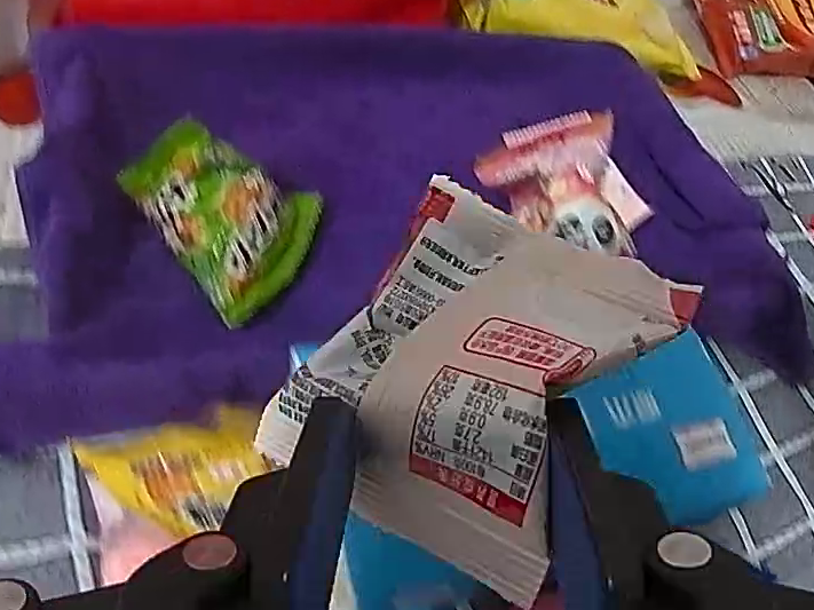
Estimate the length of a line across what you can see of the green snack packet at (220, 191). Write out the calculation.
Physical span ≈ 8.1 cm
Opposite edges: (171, 126), (291, 286)
Span in pixels = √((291 - 171)² + (286 - 126)²) = 200 px
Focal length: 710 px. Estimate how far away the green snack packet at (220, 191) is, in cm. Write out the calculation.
Depth = focal length · physical span / span in pixels = 710 · 8.1 / 200 = 28.8 cm
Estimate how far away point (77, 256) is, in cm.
24.2
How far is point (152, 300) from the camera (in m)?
0.264
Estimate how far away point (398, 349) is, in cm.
12.4
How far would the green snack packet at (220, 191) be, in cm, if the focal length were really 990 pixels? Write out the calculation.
Depth = focal length · physical span / span in pixels = 990 · 8.1 / 200 = 40.1 cm
